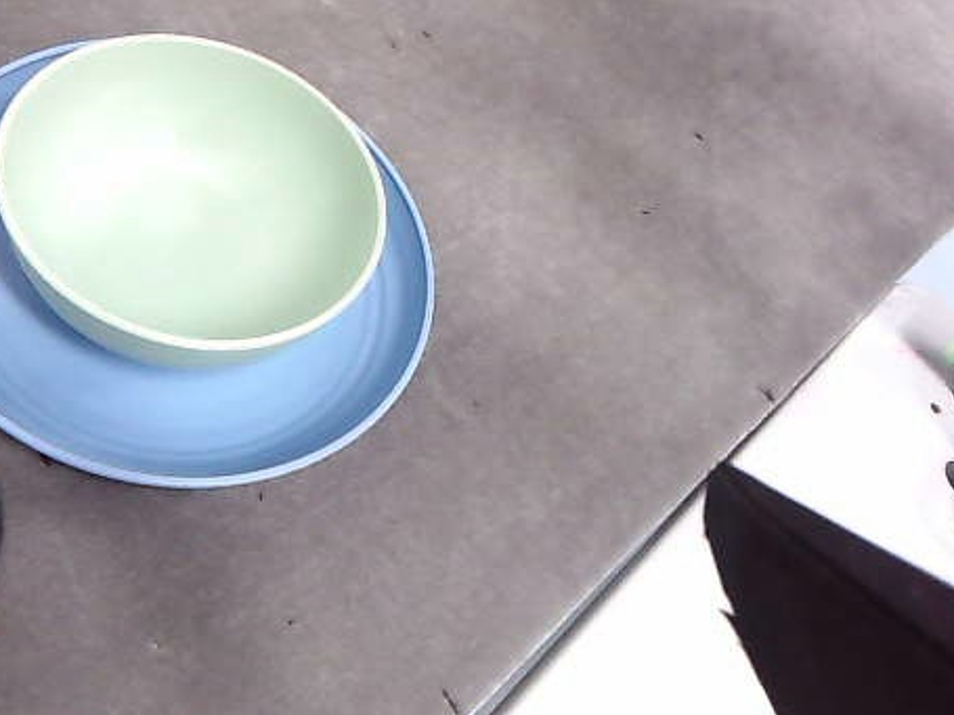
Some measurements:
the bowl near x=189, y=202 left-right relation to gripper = left
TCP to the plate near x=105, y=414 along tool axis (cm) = 18.9
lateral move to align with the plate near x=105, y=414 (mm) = left: 89
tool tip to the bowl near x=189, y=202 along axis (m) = 0.270
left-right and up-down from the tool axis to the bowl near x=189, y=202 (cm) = left: 7.0, down: 4.1
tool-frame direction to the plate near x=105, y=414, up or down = down
